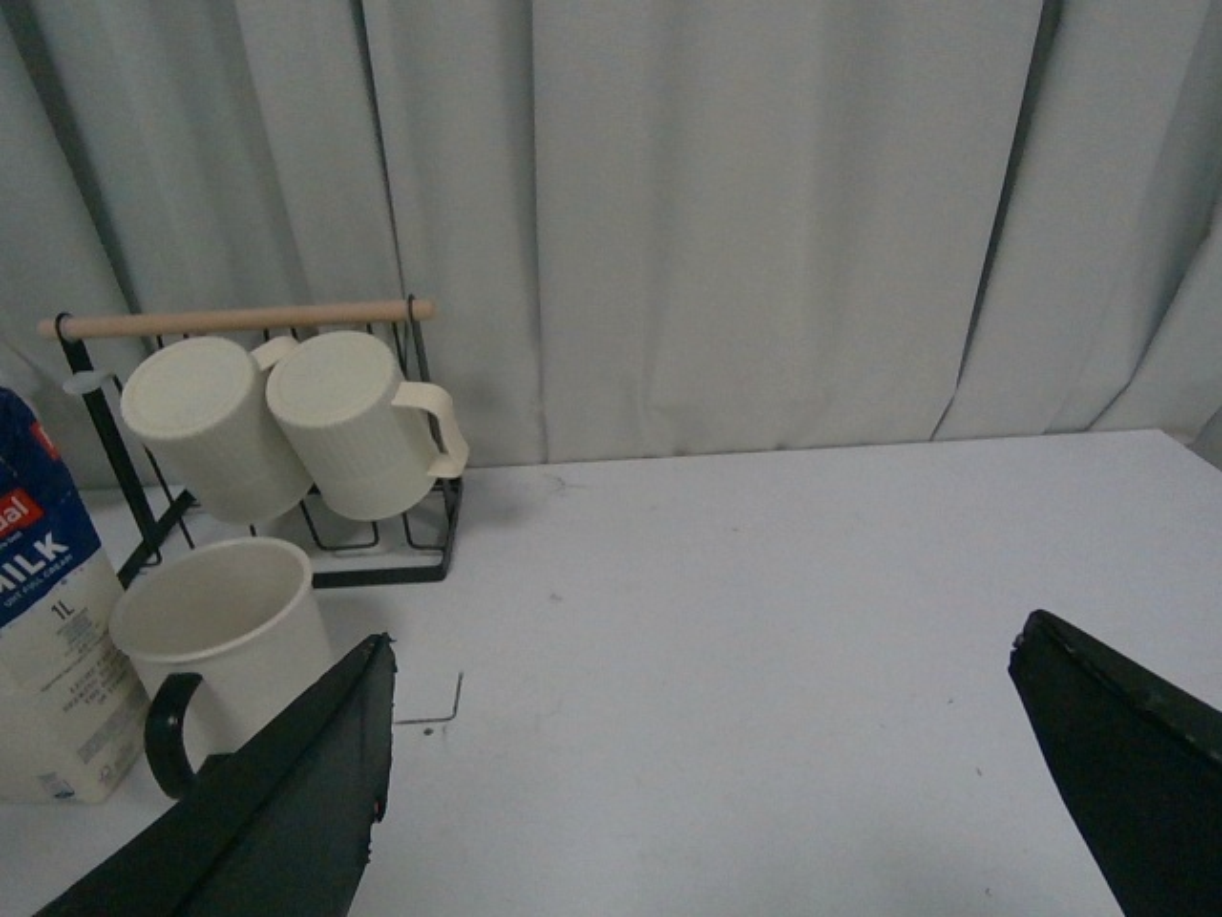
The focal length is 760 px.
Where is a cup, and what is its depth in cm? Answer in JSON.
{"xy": [354, 421], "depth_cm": 41.5}
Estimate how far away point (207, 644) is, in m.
0.421
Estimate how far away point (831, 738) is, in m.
0.402
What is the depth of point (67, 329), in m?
0.476
